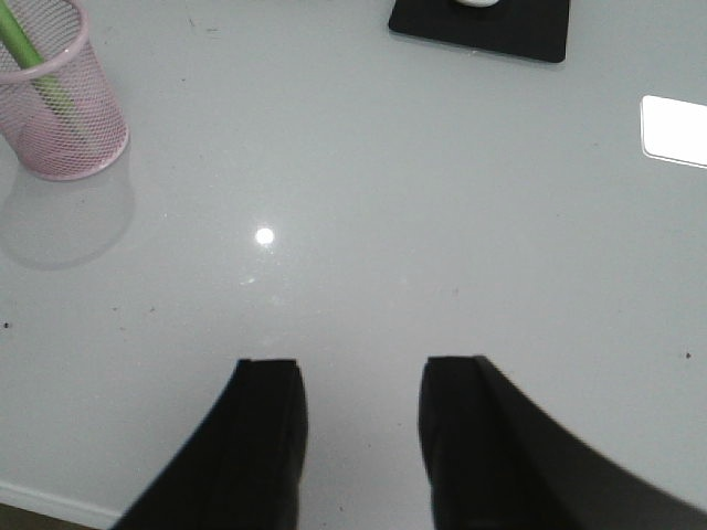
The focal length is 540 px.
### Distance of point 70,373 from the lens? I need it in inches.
Approx. 13.0 in.

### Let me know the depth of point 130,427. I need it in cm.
Approx. 31.6 cm.

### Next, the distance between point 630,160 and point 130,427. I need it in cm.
Approx. 40.9 cm.

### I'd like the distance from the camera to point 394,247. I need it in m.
Approx. 0.386 m.

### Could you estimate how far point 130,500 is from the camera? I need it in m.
Approx. 0.296 m.

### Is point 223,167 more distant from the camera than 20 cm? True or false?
True.

